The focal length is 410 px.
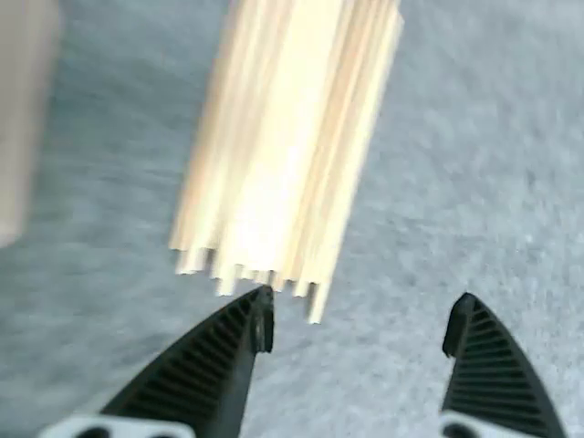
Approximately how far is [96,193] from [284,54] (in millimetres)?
130

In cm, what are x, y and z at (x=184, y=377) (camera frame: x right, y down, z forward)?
(-2.6, 3.4, 8.9)

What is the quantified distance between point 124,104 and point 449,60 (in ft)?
0.638

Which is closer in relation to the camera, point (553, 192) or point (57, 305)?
point (57, 305)

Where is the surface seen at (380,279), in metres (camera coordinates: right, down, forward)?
(0.046, 0.037, 0.251)

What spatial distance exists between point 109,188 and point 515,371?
210 millimetres

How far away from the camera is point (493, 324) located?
0.344ft

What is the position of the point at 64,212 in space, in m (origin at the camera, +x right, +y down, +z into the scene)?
(-0.129, -0.004, 0.221)

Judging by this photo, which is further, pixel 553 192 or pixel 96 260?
pixel 553 192

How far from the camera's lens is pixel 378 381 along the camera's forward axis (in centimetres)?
25.3

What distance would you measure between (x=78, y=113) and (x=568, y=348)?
13.20 inches

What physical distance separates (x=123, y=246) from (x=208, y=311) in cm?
5.9

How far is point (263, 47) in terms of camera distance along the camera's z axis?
234mm

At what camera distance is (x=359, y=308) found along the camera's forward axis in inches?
9.82

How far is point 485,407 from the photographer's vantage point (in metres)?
0.080

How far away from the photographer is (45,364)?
0.722ft

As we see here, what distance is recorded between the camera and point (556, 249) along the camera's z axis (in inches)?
10.71

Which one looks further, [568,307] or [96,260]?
[568,307]

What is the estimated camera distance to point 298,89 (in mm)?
238

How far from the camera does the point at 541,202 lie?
270mm

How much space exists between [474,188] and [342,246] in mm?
94
